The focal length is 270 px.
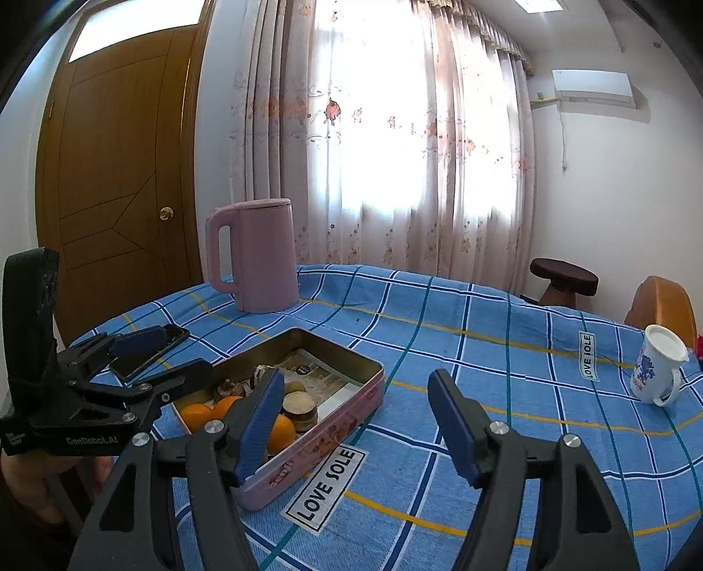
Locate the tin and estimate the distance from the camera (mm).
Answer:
(308, 453), 197 mm

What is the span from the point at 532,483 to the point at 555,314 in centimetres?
30.9

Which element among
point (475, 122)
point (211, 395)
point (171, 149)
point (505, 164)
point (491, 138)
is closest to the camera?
point (211, 395)

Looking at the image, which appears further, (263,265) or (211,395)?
(263,265)

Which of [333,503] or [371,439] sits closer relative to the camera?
[333,503]

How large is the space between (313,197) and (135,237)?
0.787m

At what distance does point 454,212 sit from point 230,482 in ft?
5.617

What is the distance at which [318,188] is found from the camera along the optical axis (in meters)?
1.098

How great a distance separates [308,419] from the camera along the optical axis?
0.789 feet

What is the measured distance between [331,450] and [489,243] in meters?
2.084

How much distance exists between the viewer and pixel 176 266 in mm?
980

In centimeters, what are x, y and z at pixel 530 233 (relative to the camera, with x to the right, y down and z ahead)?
(158.9, -62.8, 200.1)

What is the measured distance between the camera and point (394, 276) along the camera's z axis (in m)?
0.526

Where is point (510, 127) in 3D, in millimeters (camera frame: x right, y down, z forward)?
(1255, -1410, 1559)

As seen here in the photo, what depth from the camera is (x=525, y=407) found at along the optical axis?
0.260 m

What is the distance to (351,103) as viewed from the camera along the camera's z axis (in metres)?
1.004

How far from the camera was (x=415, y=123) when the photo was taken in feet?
3.943

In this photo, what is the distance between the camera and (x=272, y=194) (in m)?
0.993
